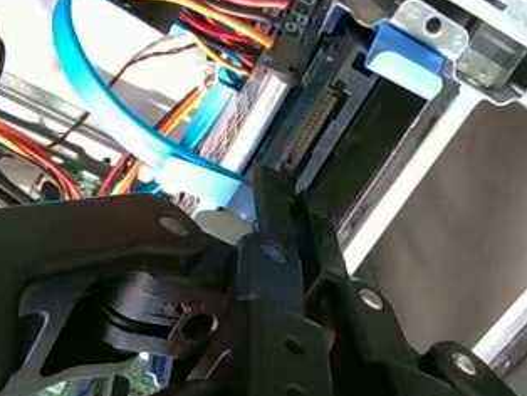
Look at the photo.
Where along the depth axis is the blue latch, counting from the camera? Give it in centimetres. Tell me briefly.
It's about 14.2 cm away.

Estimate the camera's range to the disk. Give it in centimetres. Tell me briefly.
I'd say 15.7 cm.

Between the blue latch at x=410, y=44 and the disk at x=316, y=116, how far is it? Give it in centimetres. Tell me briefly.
Somewhere around 2.7 cm.

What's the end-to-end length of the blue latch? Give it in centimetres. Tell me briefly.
1.7 cm, roughly.

